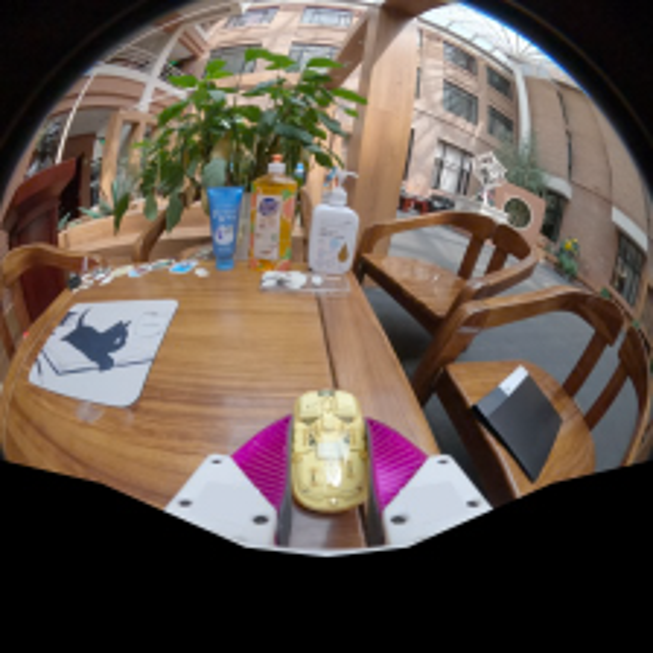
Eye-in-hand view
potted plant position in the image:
(249, 118)
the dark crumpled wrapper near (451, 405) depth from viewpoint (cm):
No dark crumpled wrapper in this image
